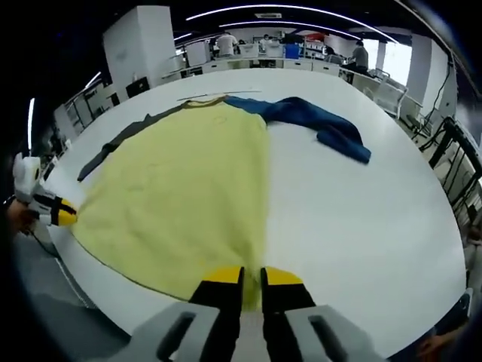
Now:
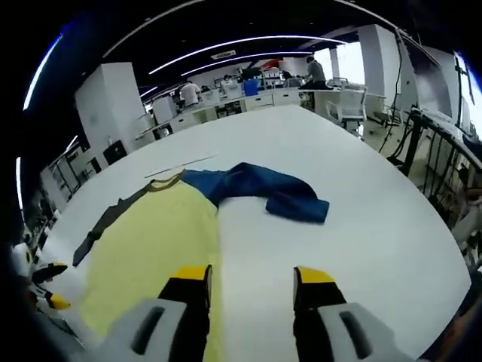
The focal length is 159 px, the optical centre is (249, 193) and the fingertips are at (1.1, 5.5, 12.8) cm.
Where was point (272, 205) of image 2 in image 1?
[323, 135]
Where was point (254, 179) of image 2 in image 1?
[305, 111]
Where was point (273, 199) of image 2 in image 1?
[324, 131]
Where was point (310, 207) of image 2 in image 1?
[357, 147]
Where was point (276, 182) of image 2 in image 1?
[328, 118]
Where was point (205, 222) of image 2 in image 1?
[252, 133]
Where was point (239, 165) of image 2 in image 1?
[289, 98]
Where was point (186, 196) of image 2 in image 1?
[229, 113]
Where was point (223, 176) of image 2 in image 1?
[270, 104]
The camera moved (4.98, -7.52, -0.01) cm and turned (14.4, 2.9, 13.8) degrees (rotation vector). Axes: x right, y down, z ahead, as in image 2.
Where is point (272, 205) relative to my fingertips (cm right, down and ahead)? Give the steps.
In image 1: (323, 135)
Lens distortion: too large to triangulate
Depth ≈ 24.3 cm
Right of the camera = (x - centre x) × depth / focal length = (272 - 249) × 24.3 / 159 = 3.5 cm
Down from the camera = (y - centre y) × depth / focal length = (205 - 193) × 24.3 / 159 = 1.8 cm
Offset = (right, down, depth) - fingertips = (3.5, 1.8, 24.3) - (1.1, 5.5, 12.8) = (2.4, -3.7, 11.5) cm
Would closing now pinch that exact spot? no
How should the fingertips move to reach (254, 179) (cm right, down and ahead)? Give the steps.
In image 1: (305, 111)
Lens distortion: too large to triangulate
Depth ≈ 28.9 cm
Right of the camera = (x - centre x) × depth / focal length = (254 - 249) × 28.9 / 159 = 0.9 cm
Down from the camera = (y - centre y) × depth / focal length = (179 - 193) × 28.9 / 159 = -2.5 cm
Offset = (right, down, depth) - fingertips = (0.9, -2.5, 28.9) - (1.1, 5.5, 12.8) = (-0.2, -8.0, 16.1) cm
Would closing now pinch that exact spot? no
